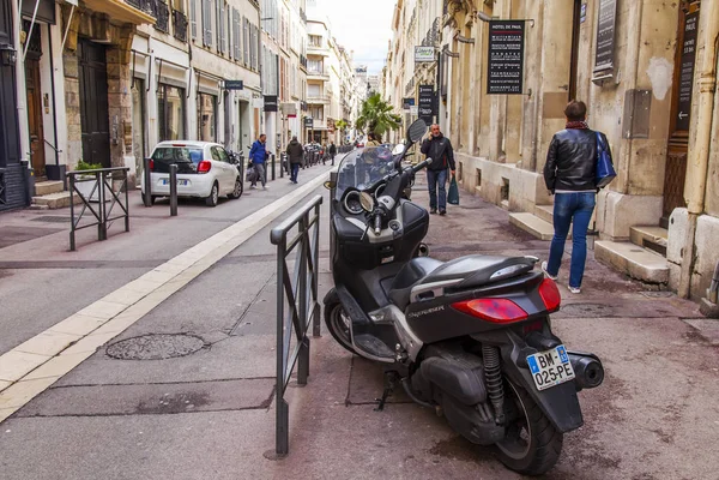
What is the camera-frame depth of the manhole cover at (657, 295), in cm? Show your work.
Opposite edges: (641, 294), (674, 294)
True size across the line of sight ≈ 30.8 cm
Size in the image = 674 - 641 = 33 px
Focal length ≈ 700 px
Distance from the camera = focal length · true size / size in the image = 700 · 30.8 / 33 = 653.3 cm
